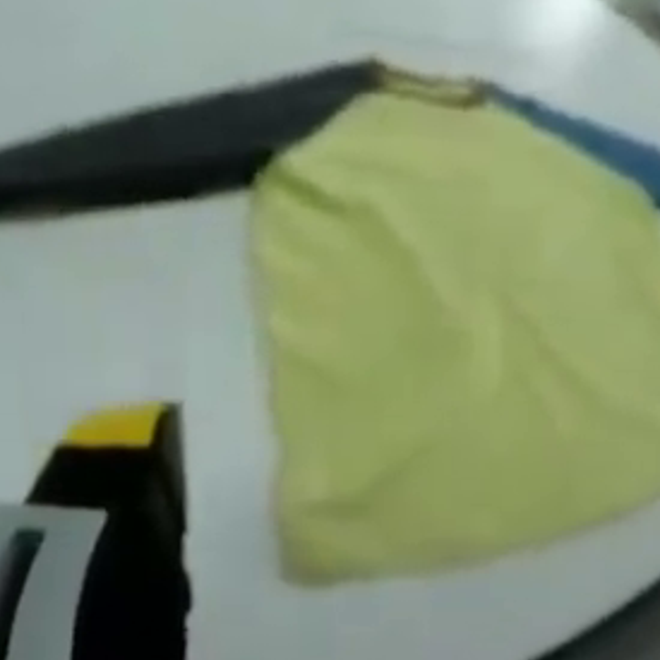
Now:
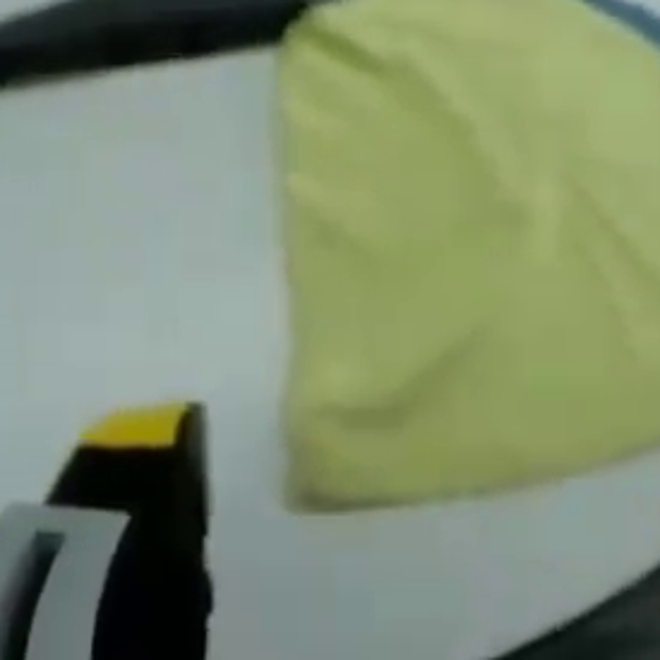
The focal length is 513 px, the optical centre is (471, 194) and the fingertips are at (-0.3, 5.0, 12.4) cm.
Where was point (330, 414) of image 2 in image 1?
[307, 508]
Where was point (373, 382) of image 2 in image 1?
[341, 484]
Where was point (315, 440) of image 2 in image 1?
[298, 529]
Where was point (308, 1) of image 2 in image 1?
[276, 147]
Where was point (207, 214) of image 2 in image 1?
[198, 348]
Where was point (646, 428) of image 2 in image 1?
[580, 512]
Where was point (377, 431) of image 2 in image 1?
[347, 522]
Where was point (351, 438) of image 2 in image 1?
[326, 526]
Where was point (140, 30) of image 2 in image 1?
[127, 171]
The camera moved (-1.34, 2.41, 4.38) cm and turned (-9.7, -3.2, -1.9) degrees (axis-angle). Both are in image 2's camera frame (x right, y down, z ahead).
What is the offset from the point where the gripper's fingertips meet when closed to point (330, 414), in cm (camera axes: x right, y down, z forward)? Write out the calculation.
Match in image 1: (307, 508)
Lens distortion: too large to triangulate
Depth ≈ 15.2 cm
Right of the camera ≈ -4.6 cm
Down from the camera ≈ 7.2 cm
Offset = (right, down, depth) − fingertips = (-4.6, 7.2, 15.2) − (-0.3, 5.0, 12.4) = (-4.3, 2.2, 2.8) cm
Between the fingers? no
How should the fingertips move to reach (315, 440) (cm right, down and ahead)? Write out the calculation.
Match in image 1: (298, 529)
Lens distortion: too large to triangulate
Depth ≈ 14.5 cm
Right of the camera ≈ -5.0 cm
Down from the camera ≈ 7.9 cm
Offset = (right, down, depth) − fingertips = (-5.0, 7.9, 14.5) − (-0.3, 5.0, 12.4) = (-4.7, 2.9, 2.1) cm
Between the fingers? no
